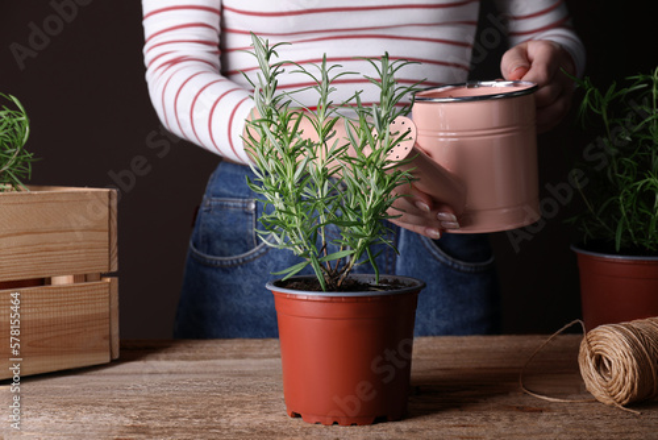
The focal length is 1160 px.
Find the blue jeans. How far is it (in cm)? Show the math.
Pixel: (253, 265)
Edge pixels: (187, 260), (495, 286)
Apparent size = √((495 − 187)² + (286 − 260)²) = 309 px
Actual size ≈ 41.1 cm
Depth = focal length × actual size / apparent size = 1160 × 41.1 / 309 = 154.3 cm
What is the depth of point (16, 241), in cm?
115.6
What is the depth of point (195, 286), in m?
1.58
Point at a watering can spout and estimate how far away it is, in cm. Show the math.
Pixel: (427, 169)
Edge pixels: (391, 124), (462, 211)
Apparent size = √((462 − 391)² + (211 − 124)²) = 112 px
Actual size ≈ 10.0 cm
Depth = focal length × actual size / apparent size = 1160 × 10.0 / 112 = 103.6 cm
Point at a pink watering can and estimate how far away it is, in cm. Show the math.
Pixel: (477, 152)
Edge pixels: (445, 86), (513, 228)
Apparent size = √((513 − 445)² + (228 − 86)²) = 157 px
Actual size ≈ 14.4 cm
Depth = focal length × actual size / apparent size = 1160 × 14.4 / 157 = 106.4 cm
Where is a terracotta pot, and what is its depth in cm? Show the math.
Pixel: (346, 352)
Edge pixels: (295, 415), (407, 278)
Apparent size = √((407 − 295)² + (415 − 278)²) = 177 px
Actual size ≈ 15.0 cm
Depth = focal length × actual size / apparent size = 1160 × 15.0 / 177 = 98.3 cm
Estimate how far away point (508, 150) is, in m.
1.07
